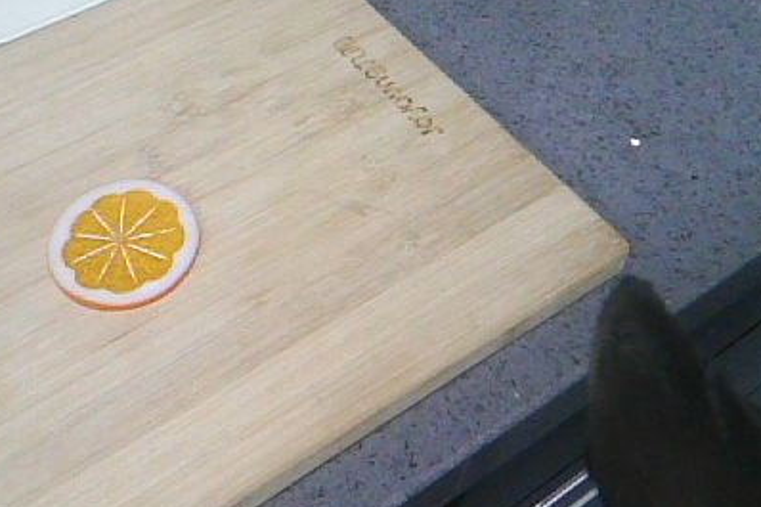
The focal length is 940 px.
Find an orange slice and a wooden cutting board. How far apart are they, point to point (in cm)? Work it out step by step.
Orange slice: pixel (123, 243), depth: about 35.6 cm
Wooden cutting board: pixel (387, 236), depth: about 35.7 cm
Gap across the image: about 10.0 cm
Depth gap = 35.7 - 35.6 = 0.1 cm
Straight-line distance = sqrt(gap across the image^2 + depth gap^2) = sqrt(10.0^2 + 0.1^2) = 10.0 cm
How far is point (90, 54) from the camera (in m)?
0.428
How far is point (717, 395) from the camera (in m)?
0.082
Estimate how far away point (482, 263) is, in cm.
34.8
